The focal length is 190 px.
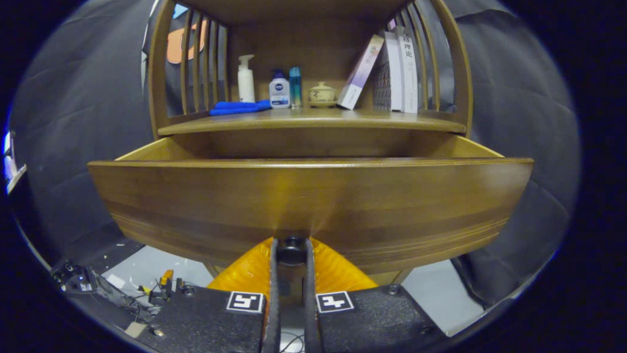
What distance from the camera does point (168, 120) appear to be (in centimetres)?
27.9

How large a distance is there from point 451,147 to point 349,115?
189 mm

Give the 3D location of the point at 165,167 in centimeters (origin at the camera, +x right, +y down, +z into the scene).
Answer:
(-11.4, -0.6, 11.9)

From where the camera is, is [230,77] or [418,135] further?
[230,77]

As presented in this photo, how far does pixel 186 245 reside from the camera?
0.161 metres

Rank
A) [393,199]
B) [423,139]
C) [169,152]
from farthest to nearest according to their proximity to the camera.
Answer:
[423,139] > [169,152] > [393,199]

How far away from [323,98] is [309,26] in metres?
0.297

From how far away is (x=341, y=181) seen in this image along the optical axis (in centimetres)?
12.2

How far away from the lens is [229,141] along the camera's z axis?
37.8 cm

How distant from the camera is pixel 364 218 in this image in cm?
13.7

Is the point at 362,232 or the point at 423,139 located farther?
the point at 423,139

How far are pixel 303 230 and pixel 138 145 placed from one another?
1.129 m

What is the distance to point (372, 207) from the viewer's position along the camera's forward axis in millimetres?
133

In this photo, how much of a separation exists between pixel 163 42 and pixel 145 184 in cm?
33.9

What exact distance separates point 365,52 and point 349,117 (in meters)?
0.260

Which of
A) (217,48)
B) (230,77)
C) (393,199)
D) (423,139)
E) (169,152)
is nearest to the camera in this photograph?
(393,199)

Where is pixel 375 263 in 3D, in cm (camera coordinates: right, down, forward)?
(6.3, 9.9, 16.6)

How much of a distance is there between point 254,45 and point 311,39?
0.182m

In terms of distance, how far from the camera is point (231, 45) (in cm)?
44.6

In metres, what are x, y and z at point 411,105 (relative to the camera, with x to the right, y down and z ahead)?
(0.237, -0.184, 0.387)

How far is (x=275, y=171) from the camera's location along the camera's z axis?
0.392 feet

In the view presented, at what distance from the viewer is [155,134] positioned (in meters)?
0.257

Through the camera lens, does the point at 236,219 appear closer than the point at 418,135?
Yes
